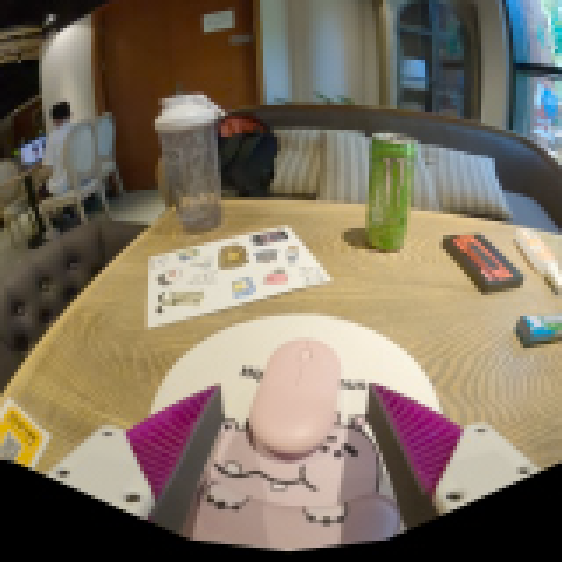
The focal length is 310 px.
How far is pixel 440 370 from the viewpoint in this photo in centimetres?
24.3

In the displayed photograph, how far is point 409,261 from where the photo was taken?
0.38 metres

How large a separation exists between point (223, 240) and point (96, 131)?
8.489 ft

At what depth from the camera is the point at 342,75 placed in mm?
2241

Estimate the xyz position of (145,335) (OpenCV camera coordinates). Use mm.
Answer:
(-146, 59, 305)

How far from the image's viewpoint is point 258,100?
253.4 centimetres

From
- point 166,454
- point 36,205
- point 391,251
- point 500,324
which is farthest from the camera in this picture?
point 36,205

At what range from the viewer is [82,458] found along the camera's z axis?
0.242ft

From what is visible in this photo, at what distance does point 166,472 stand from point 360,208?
0.51 meters

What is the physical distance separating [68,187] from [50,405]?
254.4 centimetres

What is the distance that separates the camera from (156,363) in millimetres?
274

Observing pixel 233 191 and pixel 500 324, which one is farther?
pixel 233 191

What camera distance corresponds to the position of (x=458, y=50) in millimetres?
1718

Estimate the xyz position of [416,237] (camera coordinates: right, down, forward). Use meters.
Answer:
(0.206, -0.066, 0.434)

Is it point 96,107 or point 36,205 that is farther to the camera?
point 96,107

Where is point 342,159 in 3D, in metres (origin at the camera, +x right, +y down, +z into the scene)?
(0.236, -0.468, 1.108)

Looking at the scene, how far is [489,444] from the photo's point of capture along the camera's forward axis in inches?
3.02

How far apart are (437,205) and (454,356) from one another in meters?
0.93

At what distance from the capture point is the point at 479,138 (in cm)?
109.4

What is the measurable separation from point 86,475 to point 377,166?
1.276ft

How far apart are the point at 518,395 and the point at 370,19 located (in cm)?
300.8

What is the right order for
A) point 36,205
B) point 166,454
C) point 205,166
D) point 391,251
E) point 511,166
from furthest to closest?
point 36,205 → point 511,166 → point 205,166 → point 391,251 → point 166,454

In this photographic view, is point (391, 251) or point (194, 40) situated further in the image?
point (194, 40)
